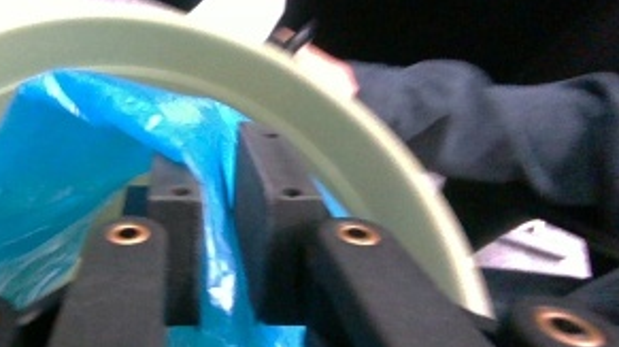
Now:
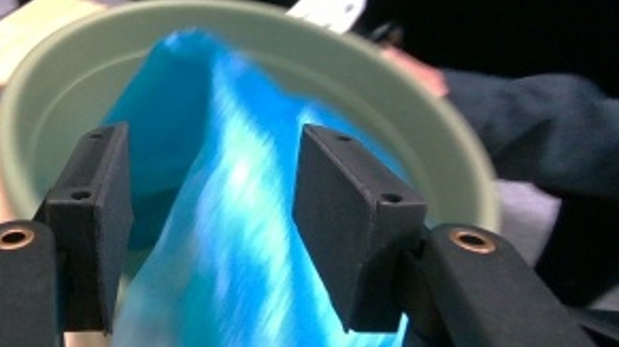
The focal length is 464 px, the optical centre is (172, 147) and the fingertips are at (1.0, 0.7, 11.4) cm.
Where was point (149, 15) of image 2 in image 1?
[23, 36]
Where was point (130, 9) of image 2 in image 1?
[0, 32]
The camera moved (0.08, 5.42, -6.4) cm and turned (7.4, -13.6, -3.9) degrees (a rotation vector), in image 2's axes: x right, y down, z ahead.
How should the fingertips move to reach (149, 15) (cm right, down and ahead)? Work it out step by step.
Same point in image 1: (23, 36)
Lens distortion: small
Corrected for the turn = (23, 36) rotated by (-7.4, 13.6, 3.9) degrees = (145, 96)
Disparity in y = 96 - 15 = 81 px
Pixels from centre = 96 - 147 = -51 px
Depth = (focal length * move down - pixels from centre * move ahead) / disparity = (464 * 5.42 - (-51) * (-6.4)) / 81 = (2514.88 - 326.4) / 81 = 2188.48 / 81 = 27.0 cm
Right of the camera = (x - centre x) * depth / focal length = (149 - 172) * 27.0 / 464 = -1.3 cm
Down from the camera = (y - centre y) * depth / focal length = (15 - 147) * 27.0 / 464 = -7.7 cm
From the fingertips = (right, down, depth) - fingertips = (-1.3, -7.7, 27.0) - (1.0, 0.7, 11.4) = (-2.3, -8.4, 15.6) cm
Between the fingers? no
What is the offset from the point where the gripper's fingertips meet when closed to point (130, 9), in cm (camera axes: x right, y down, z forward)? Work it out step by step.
Same point in image 1: (0, 32)
Lens distortion: small
Corrected for the turn = (0, 32) rotated by (-7.4, 13.6, 3.9) degrees = (125, 92)
Disparity in y = 92 - 9 = 83 px
Pixels from centre = 92 - 147 = -55 px
Depth = (focal length * move down - pixels from centre * move ahead) / disparity = (464 * 5.42 - (-55) * (-6.4)) / 83 = (2514.88 - 352) / 83 = 2162.88 / 83 = 26.1 cm
Right of the camera = (x - centre x) * depth / focal length = (130 - 172) * 26.1 / 464 = -2.4 cm
Down from the camera = (y - centre y) * depth / focal length = (9 - 147) * 26.1 / 464 = -7.8 cm
From the fingertips = (right, down, depth) - fingertips = (-2.4, -7.8, 26.1) - (1.0, 0.7, 11.4) = (-3.4, -8.5, 14.7) cm
Between the fingers? no
